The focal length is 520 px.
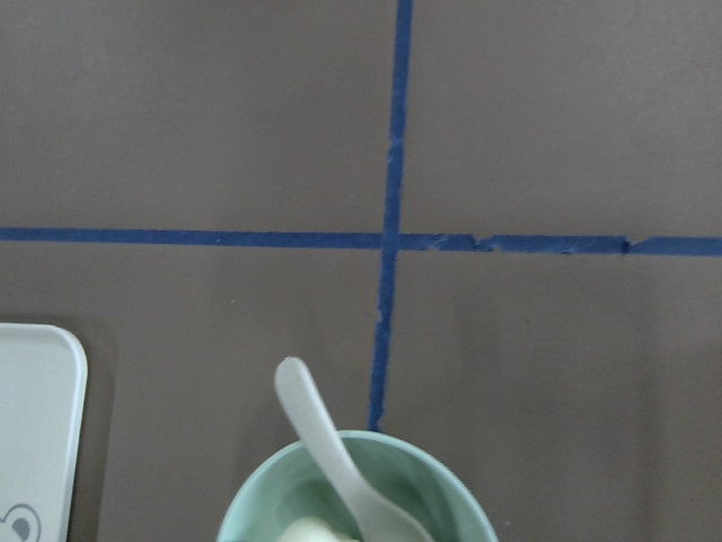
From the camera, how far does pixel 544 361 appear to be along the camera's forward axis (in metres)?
0.28

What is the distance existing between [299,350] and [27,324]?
0.649 ft

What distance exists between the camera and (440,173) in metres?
0.31

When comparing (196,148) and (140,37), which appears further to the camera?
(140,37)

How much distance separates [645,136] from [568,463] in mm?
179

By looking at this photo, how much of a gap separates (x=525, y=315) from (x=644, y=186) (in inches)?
3.67

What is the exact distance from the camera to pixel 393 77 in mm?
326

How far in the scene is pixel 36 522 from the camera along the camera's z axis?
0.34 meters

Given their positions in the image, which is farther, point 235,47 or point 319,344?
point 235,47

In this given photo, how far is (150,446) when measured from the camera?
1.078 feet

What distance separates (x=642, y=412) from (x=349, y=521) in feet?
0.52

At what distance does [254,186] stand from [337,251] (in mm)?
73

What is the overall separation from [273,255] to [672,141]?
235 mm

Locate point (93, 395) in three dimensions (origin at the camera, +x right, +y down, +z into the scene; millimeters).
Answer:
(-178, 84, 345)

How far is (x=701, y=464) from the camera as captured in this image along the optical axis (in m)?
0.25

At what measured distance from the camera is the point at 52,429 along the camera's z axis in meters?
0.35

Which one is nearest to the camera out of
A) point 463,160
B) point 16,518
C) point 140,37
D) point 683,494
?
point 683,494

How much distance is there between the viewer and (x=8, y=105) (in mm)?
409

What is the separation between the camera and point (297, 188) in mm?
331

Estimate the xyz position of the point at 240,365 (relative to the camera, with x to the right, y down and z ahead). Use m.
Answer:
(-0.075, 0.059, 0.322)

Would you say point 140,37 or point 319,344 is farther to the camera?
point 140,37

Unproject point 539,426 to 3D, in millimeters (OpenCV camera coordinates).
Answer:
(93, 82, 272)

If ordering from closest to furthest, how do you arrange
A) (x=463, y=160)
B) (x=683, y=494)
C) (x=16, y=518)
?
(x=683, y=494) → (x=463, y=160) → (x=16, y=518)
